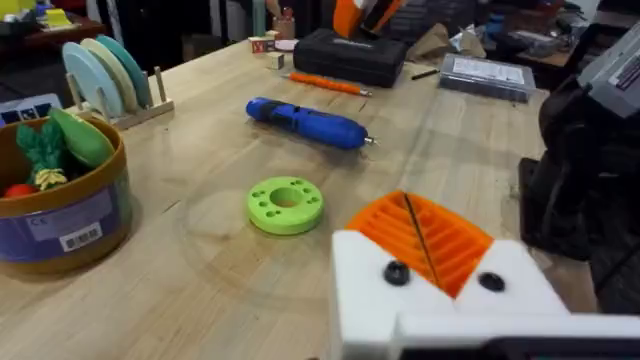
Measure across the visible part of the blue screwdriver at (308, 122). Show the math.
True size ≈ 4.6 cm
Edges: (305, 138), (312, 109)
Size in pixels = sqrt((312 - 305)^2 + (138 - 109)^2) = 30 px
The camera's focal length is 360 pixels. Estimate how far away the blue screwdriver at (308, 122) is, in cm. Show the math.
Distance = focal length * true size / size in pixels = 360 * 4.6 / 30 = 55.2 cm
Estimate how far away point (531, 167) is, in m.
0.534
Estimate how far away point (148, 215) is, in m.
0.409
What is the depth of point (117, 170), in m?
0.328
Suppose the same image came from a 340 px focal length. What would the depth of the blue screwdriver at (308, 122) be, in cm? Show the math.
Distance = focal length * true size / size in pixels = 340 * 4.6 / 30 = 52.1 cm
